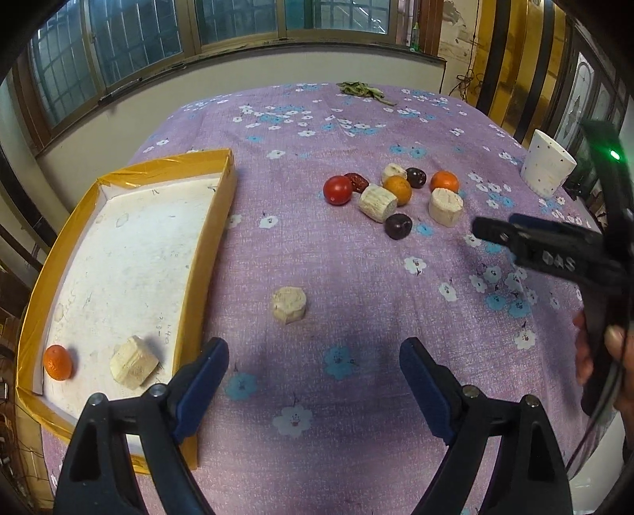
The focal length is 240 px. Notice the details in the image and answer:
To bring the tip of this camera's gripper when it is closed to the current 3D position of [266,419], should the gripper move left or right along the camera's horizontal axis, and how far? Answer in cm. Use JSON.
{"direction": "left", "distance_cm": 3.0}

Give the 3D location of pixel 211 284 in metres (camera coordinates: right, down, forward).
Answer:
(-0.086, 0.010, 0.195)

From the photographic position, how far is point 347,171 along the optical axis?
270 mm

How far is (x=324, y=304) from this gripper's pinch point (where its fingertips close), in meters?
0.055

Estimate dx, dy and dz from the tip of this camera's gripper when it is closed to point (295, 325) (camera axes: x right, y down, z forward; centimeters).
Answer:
(-1.3, 0.3, 4.4)

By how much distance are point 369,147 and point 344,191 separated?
0.134 meters

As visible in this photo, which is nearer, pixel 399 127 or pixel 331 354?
pixel 331 354

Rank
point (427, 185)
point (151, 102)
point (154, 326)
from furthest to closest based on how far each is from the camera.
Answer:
point (151, 102) > point (427, 185) > point (154, 326)

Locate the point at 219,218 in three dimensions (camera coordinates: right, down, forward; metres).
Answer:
(-0.085, -0.049, 0.205)

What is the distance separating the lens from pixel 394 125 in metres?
0.360

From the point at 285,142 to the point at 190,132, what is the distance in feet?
0.704

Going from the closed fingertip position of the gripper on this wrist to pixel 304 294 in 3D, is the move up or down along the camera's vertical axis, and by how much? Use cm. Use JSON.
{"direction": "up", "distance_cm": 2.0}

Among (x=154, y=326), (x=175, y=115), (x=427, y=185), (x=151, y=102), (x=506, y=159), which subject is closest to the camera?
(x=154, y=326)

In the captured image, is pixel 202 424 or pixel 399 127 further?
pixel 399 127

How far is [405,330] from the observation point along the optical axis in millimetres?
169

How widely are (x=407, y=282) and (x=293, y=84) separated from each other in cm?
62.1

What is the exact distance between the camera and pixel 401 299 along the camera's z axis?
0.602 feet

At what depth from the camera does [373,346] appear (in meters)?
0.164

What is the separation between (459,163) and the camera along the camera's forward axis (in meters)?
0.302

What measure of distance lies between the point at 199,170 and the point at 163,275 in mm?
145

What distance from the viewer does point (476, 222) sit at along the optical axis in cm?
16.2

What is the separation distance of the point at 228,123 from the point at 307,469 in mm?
509

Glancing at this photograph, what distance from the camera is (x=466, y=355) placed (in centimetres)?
15.4

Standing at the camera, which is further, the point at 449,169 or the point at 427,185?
the point at 449,169

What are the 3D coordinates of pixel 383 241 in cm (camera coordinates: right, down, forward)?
(6.4, -2.8, 21.6)

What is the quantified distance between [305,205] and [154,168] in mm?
212

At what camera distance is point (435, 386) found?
0.073 meters
